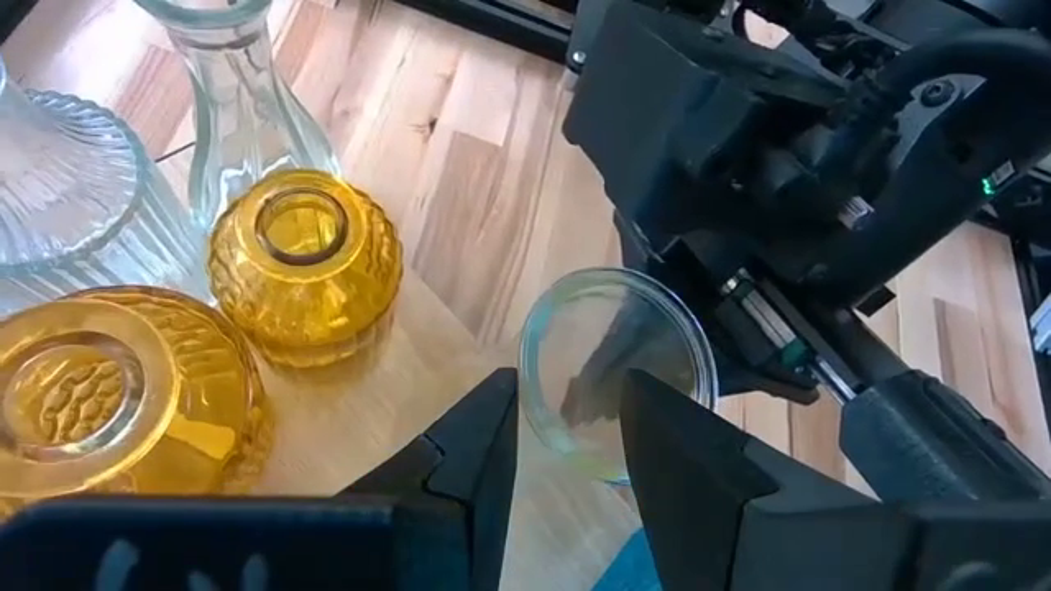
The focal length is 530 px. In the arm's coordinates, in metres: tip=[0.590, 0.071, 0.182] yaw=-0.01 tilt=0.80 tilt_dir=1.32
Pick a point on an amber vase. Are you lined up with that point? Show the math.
Amber vase: at (137, 416)
Going straight down, the gripper lands at: (463, 479)
Offset right in the picture ≈ -0.095 m
Offset up in the picture ≈ -0.002 m
Picture right, in the arm's axes = (cos(yaw), sin(yaw)) = (cos(-0.01), sin(-0.01)) = (1.000, -0.010)
Picture up, in the arm's axes = (-sin(yaw), cos(yaw)) = (0.010, 1.000)
Move = offset right * picture right + offset up * picture up = -0.095 * (1.000, -0.010) + (-0.002) * (0.010, 1.000) = (-0.095, -0.001) m
Goal = tip + move = (0.590, 0.071) + (-0.095, -0.001) = (0.495, 0.070) m
Length of the move = sqrt((-0.095)^2 + (-0.001)^2) = 0.095 m
Lined up (within 0.02 m)? 0.095 >= 0.02, so no
